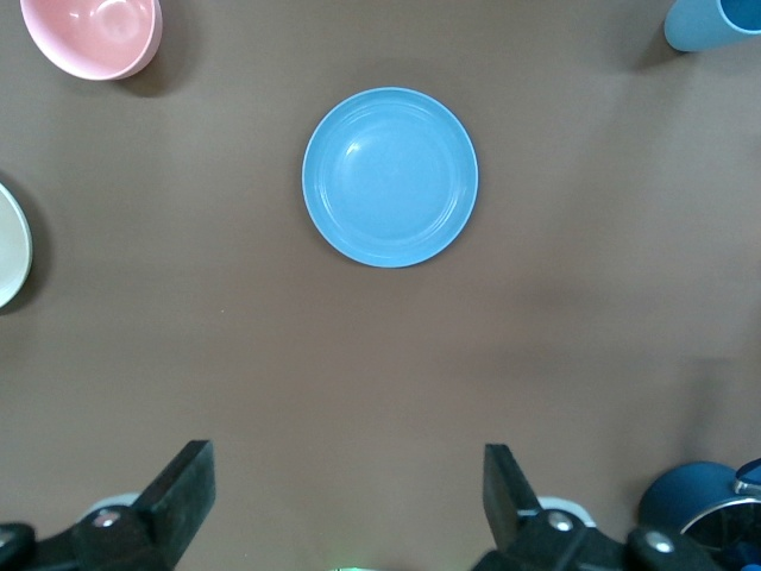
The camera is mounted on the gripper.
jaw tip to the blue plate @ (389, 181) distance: 0.418 meters
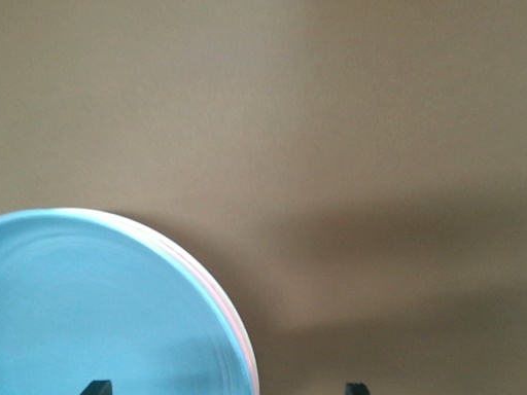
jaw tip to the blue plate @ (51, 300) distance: 0.134 meters
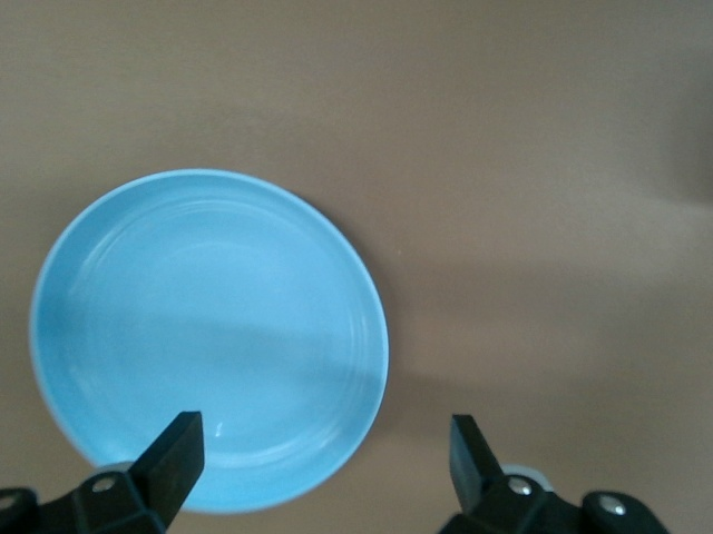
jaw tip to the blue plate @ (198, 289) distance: 0.129 meters
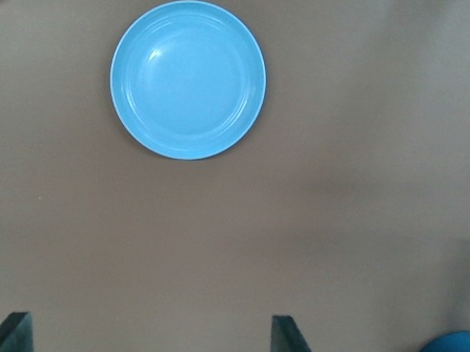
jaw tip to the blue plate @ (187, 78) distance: 0.420 meters
